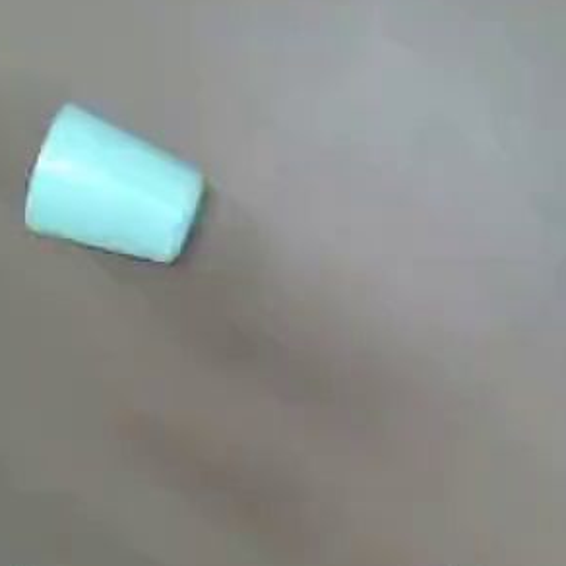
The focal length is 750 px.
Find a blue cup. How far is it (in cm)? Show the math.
Location: (115, 192)
Edges: (38, 162), (192, 224)
Size in the image = sqrt((192 - 38)**2 + (224 - 162)**2) = 166 px
True size ~ 8.7 cm
Depth = focal length * true size / size in the image = 750 * 8.7 / 166 = 39.3 cm
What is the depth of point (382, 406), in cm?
48.7
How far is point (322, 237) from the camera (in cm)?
46.5
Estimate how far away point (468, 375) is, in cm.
47.9
